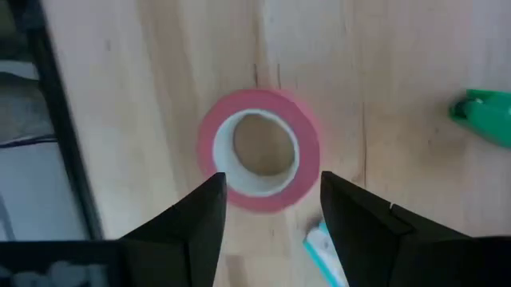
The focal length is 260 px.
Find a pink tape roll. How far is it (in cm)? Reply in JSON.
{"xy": [259, 194], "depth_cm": 12.0}
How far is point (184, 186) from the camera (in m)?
0.163
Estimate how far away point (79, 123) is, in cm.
17.2
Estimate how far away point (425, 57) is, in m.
0.115
